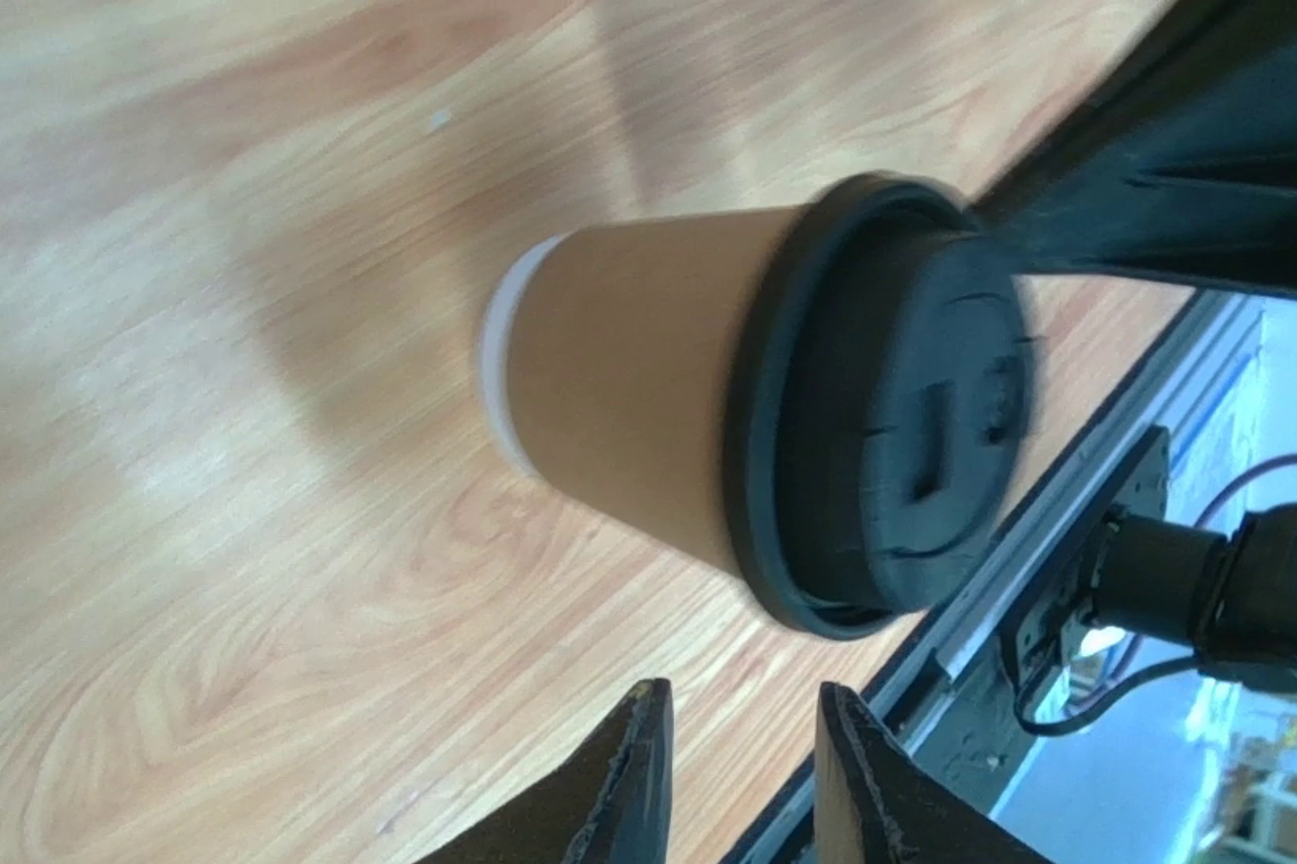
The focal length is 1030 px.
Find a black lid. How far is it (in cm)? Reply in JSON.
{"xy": [885, 367], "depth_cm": 16.5}
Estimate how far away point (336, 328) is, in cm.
20.3
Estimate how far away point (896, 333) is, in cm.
16.5
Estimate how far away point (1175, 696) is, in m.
0.810
